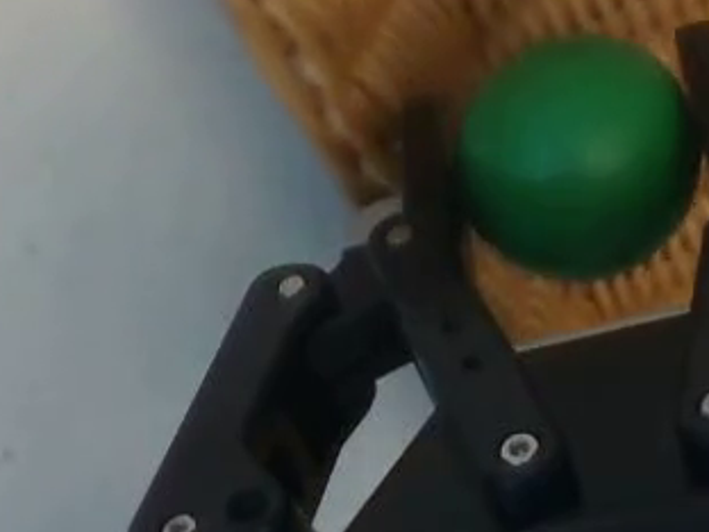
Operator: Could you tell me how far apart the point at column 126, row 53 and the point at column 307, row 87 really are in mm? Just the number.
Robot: 73
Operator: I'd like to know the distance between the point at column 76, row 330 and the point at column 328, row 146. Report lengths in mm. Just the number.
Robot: 124
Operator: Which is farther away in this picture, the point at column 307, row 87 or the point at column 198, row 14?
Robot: point at column 198, row 14
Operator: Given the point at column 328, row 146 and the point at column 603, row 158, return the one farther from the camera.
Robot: point at column 328, row 146
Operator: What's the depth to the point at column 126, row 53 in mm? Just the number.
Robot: 319
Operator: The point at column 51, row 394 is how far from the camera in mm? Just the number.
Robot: 374
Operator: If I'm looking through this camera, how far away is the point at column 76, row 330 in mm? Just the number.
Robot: 363
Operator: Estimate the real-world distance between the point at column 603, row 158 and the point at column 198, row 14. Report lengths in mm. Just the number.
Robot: 139
